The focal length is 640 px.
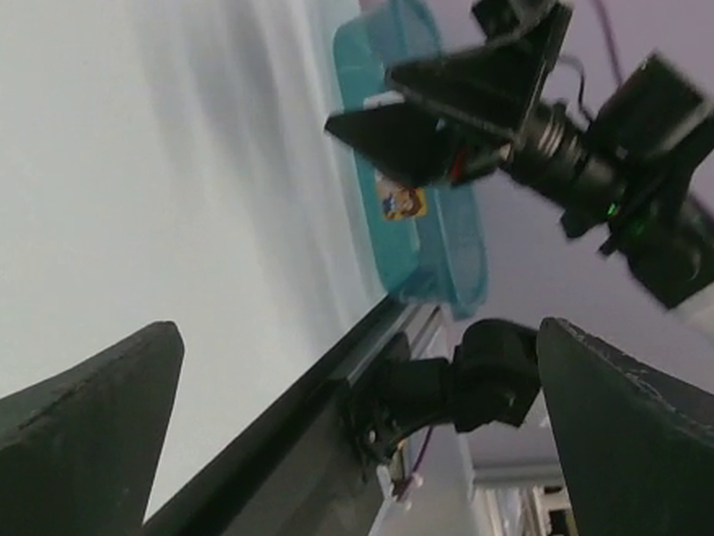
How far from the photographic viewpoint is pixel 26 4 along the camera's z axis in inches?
10.77

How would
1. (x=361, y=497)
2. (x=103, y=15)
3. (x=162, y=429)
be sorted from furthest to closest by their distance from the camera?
1. (x=361, y=497)
2. (x=103, y=15)
3. (x=162, y=429)

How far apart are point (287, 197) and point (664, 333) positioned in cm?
57.2

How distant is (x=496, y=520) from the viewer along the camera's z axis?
3.218ft

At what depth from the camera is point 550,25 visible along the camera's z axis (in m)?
0.398

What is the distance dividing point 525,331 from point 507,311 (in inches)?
12.18

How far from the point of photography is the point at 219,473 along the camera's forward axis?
0.357m

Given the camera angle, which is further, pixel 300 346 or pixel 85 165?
pixel 300 346

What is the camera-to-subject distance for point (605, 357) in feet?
0.380

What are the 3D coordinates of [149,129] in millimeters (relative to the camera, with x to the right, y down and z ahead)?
(-111, -75, 343)

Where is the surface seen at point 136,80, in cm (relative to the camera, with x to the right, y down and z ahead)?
(-11.7, -10.0, 33.8)

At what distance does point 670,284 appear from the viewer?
459 mm

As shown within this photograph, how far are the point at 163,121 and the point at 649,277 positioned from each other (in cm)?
34.8

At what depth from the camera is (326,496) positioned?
46.9cm

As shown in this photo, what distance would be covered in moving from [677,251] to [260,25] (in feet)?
1.150

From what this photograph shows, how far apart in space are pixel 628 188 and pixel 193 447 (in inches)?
12.56

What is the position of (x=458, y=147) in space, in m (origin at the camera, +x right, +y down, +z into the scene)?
(0.067, -0.081, 0.421)

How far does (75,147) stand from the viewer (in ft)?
0.948

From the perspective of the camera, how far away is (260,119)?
1.541ft

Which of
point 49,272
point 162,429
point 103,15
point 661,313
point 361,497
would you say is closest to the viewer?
point 162,429

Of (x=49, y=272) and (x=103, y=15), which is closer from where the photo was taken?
(x=49, y=272)

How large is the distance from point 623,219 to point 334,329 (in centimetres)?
24.1
